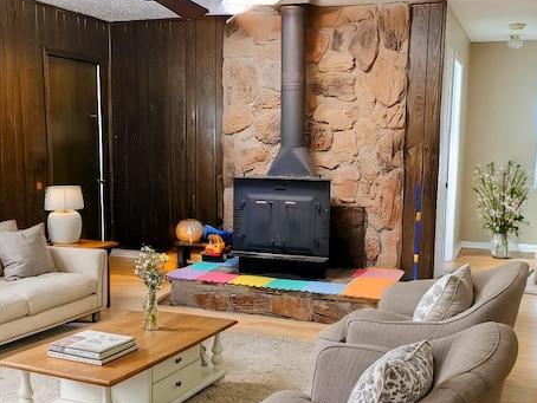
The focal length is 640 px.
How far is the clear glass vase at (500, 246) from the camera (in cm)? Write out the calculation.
Endpoints: (499, 234), (499, 259)
True size ≈ 30.1 cm
Apparent size = 259 − 234 = 25 px
Distance = focal length × true size / apparent size = 640 × 30.1 / 25 = 770.6 cm
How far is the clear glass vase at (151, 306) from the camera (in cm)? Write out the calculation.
Endpoints: (150, 287), (150, 330)
True size ≈ 23.2 cm
Apparent size = 330 − 287 = 43 px
Distance = focal length × true size / apparent size = 640 × 23.2 / 43 = 345.3 cm
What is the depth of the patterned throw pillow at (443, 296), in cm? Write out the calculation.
Endpoints: (412, 316), (473, 284)
True size ≈ 31.3 cm
Apparent size = √((473 − 412)² + (316 − 284)²) = 69 px
Distance = focal length × true size / apparent size = 640 × 31.3 / 69 = 290.3 cm
